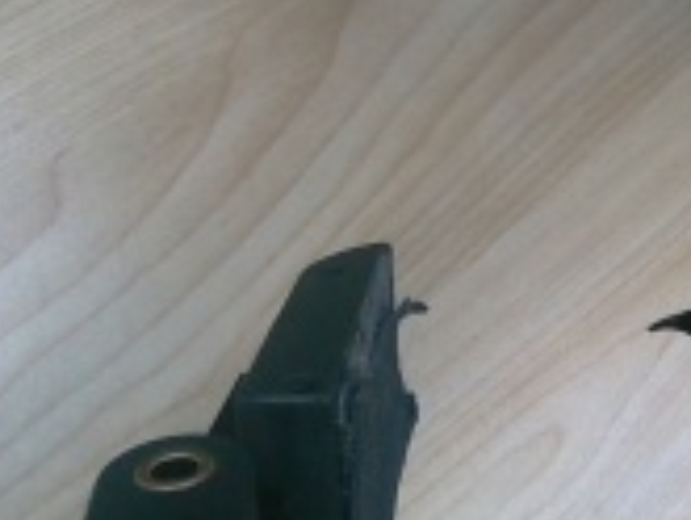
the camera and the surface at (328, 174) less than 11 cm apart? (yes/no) no
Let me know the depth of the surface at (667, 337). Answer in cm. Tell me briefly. Close to 23.7 cm.
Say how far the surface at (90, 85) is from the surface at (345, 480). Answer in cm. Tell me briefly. My estimate is 18.2 cm.
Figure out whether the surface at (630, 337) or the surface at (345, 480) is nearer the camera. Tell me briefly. I'd say the surface at (345, 480).
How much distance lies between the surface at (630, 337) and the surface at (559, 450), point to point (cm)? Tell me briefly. That's roughly 3.8 cm.
